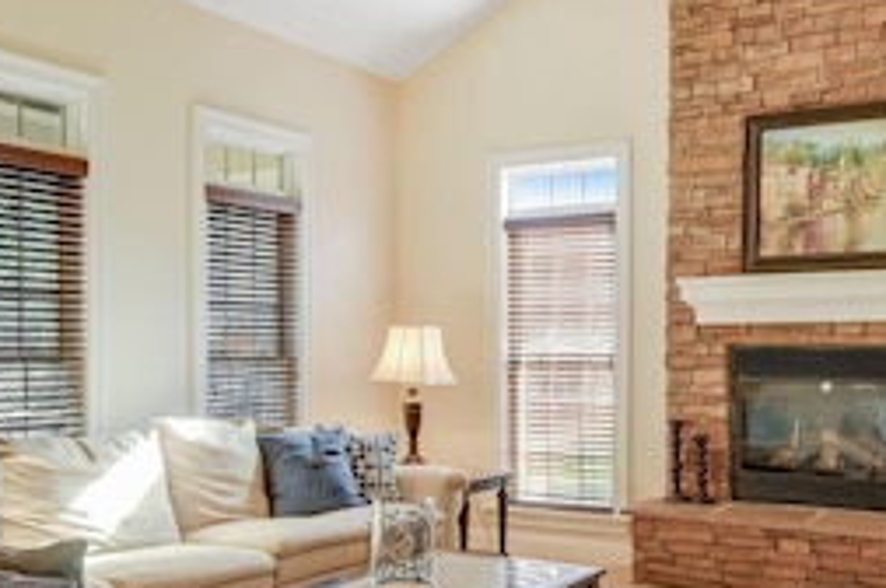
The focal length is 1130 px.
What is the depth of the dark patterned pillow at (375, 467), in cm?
549.2
